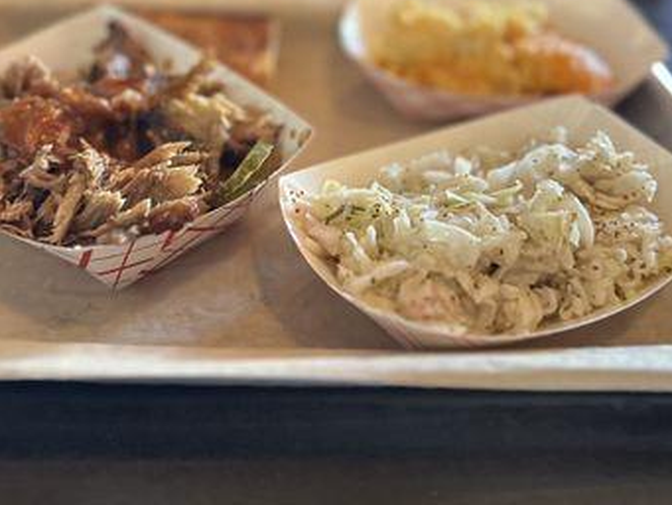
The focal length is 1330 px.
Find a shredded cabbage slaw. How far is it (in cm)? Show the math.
Position in the image: (497, 235)
Edges: (308, 243), (663, 227)
Apparent size = sqrt((663 - 308)^2 + (243 - 227)^2) = 355 px
Real size: about 11.2 cm
Depth = focal length * real size / apparent size = 1330 * 11.2 / 355 = 42.0 cm
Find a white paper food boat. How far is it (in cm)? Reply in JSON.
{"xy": [511, 133], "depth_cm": 47.7}
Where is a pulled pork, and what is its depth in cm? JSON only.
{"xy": [97, 146], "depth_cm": 46.5}
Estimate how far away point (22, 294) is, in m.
0.44
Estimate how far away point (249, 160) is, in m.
0.45
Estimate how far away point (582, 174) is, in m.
0.44
